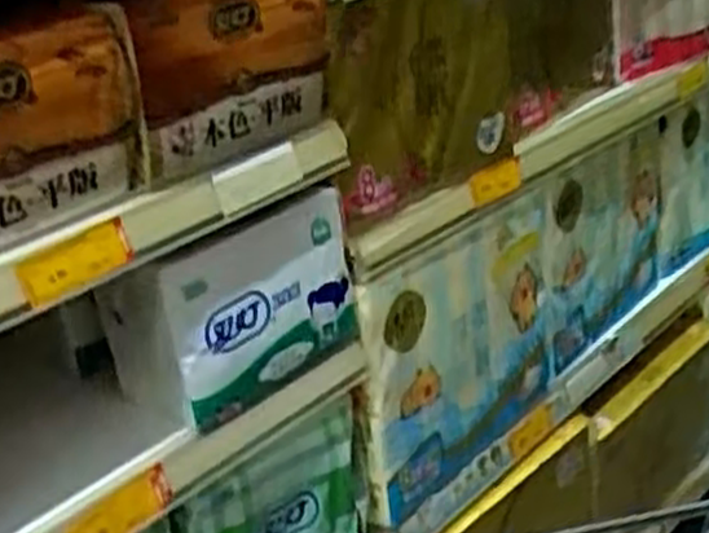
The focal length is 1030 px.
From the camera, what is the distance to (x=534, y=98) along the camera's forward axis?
1.227 metres

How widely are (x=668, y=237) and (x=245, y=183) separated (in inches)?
33.97

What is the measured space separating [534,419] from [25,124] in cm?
80.7

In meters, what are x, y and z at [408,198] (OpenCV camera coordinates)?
(0.055, -0.070, 1.070)

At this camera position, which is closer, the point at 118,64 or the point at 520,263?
the point at 118,64

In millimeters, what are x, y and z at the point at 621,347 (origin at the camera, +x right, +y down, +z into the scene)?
(381, 116, 1488)

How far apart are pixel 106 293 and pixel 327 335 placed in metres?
0.223

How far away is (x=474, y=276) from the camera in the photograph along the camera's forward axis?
117.2cm

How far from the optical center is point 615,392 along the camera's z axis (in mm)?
1497

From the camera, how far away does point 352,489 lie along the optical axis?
1.130 m

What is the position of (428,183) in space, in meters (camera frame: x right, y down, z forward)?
(0.078, -0.088, 1.085)

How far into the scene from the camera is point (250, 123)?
0.877m

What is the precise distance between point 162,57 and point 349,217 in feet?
0.878

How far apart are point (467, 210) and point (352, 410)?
0.256 metres

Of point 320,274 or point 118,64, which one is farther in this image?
point 320,274

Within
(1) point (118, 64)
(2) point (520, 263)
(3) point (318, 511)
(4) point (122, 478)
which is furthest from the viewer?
(2) point (520, 263)

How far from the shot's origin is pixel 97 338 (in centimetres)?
101.2

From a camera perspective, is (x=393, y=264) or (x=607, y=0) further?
(x=607, y=0)

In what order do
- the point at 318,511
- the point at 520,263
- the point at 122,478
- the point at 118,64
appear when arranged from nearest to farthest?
the point at 118,64, the point at 122,478, the point at 318,511, the point at 520,263

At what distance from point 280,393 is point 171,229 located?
0.738 ft

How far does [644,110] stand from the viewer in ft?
4.565

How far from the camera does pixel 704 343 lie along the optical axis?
63.28 inches

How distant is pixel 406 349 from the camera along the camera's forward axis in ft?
3.650
